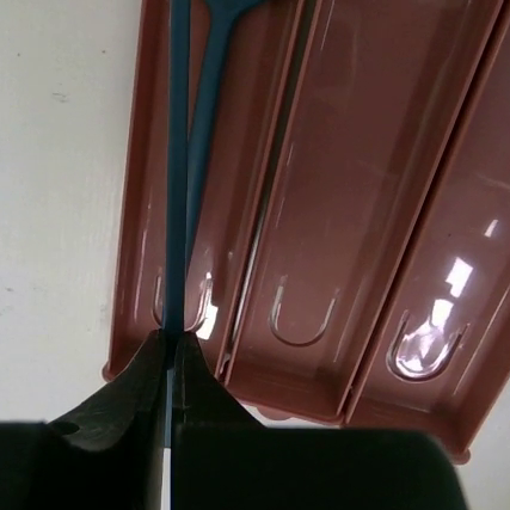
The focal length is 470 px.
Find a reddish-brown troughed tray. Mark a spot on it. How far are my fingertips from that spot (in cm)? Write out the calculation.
Where the fingertips would meet: at (173, 343), depth ≈ 14.9 cm
Reddish-brown troughed tray: at (389, 66), depth ≈ 14.5 cm
Forward = object depth - fingertip depth = 14.5 - 14.9 = -0.4 cm
Right of the fingertips ≈ 6.7 cm
Down from the fingertips ≈ -8.7 cm
Total distance = sqrt(forward^2 + right^2 + down^2) = sqrt((-0.4)^2 + 6.7^2 + (-8.7)^2) = 11.0 cm
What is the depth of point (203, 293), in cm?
19.2
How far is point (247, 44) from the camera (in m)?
0.150
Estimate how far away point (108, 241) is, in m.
0.196
